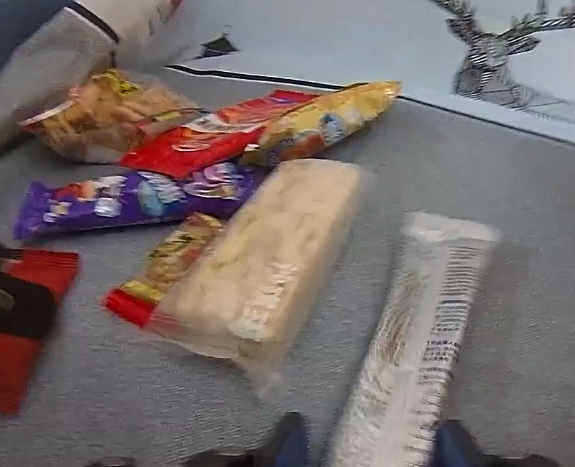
### What distance separates the spot at pixel x=333, y=74 from the camera?
394 mm

### What's the spatial distance between the grey cushion at x=488, y=195 and the white tube-shaped packet at x=415, y=381?
145 mm

### How far from the camera would you say the spot at x=488, y=8 is?
428 mm

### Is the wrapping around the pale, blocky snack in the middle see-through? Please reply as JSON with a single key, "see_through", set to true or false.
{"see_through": true}

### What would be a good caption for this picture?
An assortment of colourful wrapped snacks scattered over a grey surface.

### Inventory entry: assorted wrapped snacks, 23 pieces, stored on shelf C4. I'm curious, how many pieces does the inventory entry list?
The inventory entry lists 23 pieces.

### checking depth order, the white tube-shaped packet at x=415, y=381 or the spot at pixel x=394, y=170 nearer the camera?
the white tube-shaped packet at x=415, y=381

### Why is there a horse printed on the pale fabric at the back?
The animal printed there isn't a horse but a deer with antlers.

